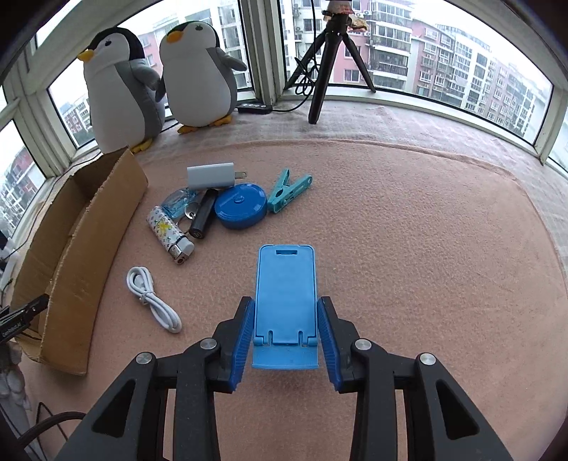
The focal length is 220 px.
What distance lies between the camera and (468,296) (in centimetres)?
14.0

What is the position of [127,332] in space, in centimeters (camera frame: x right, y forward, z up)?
(-14.1, 14.7, -7.7)

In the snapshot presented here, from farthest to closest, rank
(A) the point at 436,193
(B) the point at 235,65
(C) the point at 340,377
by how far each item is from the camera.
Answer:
(B) the point at 235,65 → (A) the point at 436,193 → (C) the point at 340,377

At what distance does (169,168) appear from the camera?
0.270m

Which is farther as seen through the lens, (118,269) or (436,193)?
(436,193)

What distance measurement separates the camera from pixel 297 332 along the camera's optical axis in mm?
113

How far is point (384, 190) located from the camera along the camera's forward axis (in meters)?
0.211

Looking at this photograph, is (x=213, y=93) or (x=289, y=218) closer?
(x=289, y=218)

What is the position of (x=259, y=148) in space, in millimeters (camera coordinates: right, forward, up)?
(-34, 269, 129)

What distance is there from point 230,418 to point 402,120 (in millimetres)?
480

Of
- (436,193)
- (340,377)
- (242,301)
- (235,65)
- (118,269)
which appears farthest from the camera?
(235,65)

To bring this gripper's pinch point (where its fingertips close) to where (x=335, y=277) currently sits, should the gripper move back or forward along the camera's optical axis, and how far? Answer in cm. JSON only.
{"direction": "forward", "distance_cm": 3.5}

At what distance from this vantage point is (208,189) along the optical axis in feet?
0.697

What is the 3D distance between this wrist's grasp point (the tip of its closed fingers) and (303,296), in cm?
1.3

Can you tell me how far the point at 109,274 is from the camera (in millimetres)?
181

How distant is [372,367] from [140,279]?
0.609 feet

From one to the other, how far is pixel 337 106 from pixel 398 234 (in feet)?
1.000

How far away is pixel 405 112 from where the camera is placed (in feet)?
1.112

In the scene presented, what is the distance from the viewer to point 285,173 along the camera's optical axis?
8.53 inches

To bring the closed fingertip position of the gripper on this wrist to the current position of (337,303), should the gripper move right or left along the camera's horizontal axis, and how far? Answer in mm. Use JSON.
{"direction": "right", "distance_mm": 37}

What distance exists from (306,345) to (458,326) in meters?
0.132

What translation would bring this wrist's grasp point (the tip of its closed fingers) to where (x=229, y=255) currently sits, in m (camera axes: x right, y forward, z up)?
(-0.048, 0.053, 0.028)

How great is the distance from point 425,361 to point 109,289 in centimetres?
25.9

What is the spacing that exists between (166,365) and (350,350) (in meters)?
0.071

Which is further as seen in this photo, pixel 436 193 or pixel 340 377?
pixel 436 193

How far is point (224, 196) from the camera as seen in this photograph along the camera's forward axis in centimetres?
20.4

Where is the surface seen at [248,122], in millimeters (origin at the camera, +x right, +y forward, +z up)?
(-63, 328, 211)
